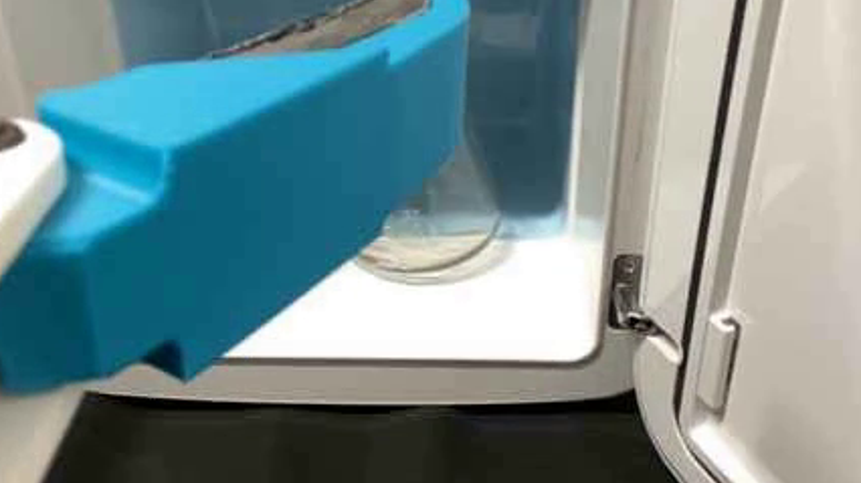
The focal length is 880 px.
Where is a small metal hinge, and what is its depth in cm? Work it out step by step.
Position in the image: (627, 267)
Endpoints: (632, 255), (632, 330)
Size in pixels = 330 - 255 = 75 px
Physical size ≈ 2.9 cm
Depth = focal length × physical size / size in pixels = 880 × 2.9 / 75 = 34.0 cm
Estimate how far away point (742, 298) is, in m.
0.293
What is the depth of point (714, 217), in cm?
28.9
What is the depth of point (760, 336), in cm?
28.8
